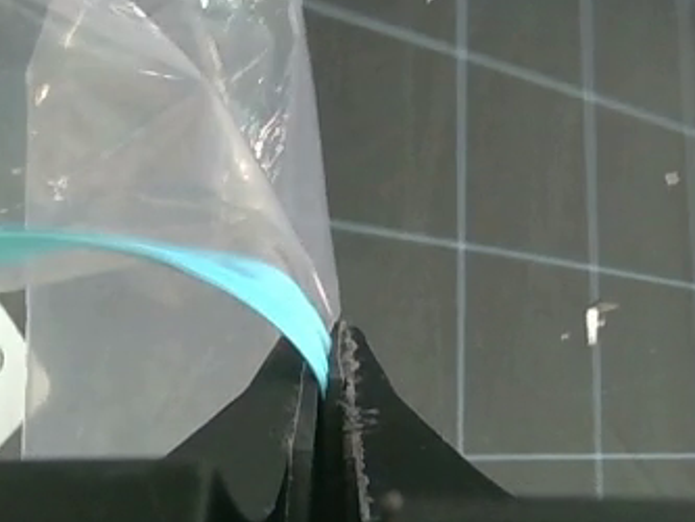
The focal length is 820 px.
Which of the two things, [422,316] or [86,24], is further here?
[422,316]

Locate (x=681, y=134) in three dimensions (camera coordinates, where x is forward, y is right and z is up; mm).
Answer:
(556, 227, 86)

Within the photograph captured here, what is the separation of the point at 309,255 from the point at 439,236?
0.08 m

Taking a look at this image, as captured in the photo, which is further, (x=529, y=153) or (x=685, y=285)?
(x=685, y=285)

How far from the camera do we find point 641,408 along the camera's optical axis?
0.49m

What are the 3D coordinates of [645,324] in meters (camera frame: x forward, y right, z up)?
(0.506, 0.184, -0.039)

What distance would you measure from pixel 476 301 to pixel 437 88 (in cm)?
11.5

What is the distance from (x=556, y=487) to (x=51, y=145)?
12.32 inches

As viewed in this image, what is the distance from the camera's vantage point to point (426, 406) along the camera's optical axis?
0.40 m

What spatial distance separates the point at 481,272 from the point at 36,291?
0.753ft

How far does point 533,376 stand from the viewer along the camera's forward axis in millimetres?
447

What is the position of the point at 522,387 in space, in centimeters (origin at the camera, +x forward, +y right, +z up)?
(44.1, 9.4, -6.8)

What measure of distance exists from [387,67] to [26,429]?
24.4 centimetres

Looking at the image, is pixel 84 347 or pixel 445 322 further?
pixel 445 322

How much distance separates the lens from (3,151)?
294 millimetres

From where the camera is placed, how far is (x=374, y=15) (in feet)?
1.38

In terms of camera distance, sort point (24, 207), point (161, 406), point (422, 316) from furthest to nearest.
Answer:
1. point (422, 316)
2. point (161, 406)
3. point (24, 207)

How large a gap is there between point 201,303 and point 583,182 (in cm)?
26.5

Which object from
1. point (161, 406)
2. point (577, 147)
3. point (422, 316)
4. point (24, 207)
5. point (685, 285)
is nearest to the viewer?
point (24, 207)

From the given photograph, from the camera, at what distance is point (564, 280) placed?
1.544 ft

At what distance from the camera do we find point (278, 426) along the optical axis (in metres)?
0.10

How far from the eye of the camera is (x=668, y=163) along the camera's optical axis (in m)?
0.54

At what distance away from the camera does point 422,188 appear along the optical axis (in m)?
0.42
